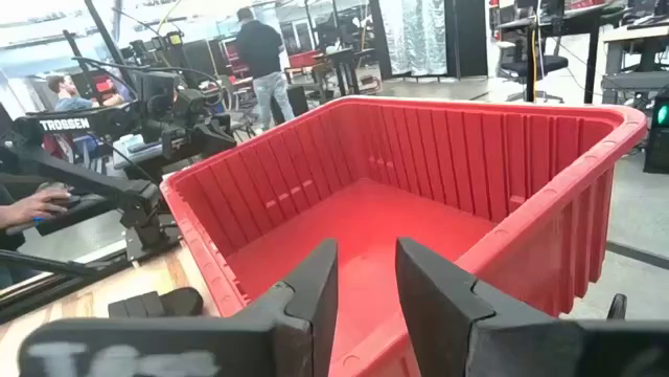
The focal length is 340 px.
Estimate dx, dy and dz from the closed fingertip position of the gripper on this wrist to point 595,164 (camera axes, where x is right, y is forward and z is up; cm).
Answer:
(21.2, 17.8, 4.0)

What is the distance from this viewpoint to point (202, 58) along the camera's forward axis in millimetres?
4706

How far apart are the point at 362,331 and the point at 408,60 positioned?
6278mm

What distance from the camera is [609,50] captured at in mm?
2346

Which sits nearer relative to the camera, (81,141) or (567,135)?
(567,135)

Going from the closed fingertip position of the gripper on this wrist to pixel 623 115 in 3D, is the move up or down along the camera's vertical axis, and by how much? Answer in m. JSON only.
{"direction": "up", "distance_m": 0.095}

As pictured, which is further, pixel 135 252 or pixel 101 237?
pixel 101 237

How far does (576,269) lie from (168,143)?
63.1 centimetres

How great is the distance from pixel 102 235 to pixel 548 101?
13.454ft

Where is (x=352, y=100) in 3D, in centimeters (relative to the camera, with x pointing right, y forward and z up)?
(3.9, 75.3, 20.0)

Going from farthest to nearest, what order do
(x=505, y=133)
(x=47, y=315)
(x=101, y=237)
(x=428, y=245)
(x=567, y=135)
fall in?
(x=101, y=237) → (x=47, y=315) → (x=428, y=245) → (x=505, y=133) → (x=567, y=135)

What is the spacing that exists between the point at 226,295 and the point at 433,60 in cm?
612.7

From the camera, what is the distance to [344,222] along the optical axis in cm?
70.3

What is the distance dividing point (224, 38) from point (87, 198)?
168.58 inches

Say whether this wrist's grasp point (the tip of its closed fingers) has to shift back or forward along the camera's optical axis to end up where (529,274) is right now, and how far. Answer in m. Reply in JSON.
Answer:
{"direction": "forward", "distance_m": 0.193}

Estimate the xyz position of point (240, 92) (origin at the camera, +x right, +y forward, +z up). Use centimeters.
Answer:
(-142.2, 509.2, 146.3)

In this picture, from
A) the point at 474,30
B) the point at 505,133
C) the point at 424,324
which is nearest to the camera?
the point at 424,324

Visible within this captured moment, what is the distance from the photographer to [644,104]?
2.375 meters

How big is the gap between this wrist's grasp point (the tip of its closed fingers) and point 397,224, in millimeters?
545

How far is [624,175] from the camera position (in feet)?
7.241

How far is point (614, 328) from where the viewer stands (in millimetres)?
36

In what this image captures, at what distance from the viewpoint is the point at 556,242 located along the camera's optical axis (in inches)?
12.48

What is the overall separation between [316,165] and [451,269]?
2.310ft

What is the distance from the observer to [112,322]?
0.035 metres

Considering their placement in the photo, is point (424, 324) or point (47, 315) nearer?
point (424, 324)

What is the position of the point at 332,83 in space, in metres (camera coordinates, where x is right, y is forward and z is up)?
(-0.041, 5.566, 1.751)

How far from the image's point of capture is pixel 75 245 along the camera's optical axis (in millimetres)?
2390
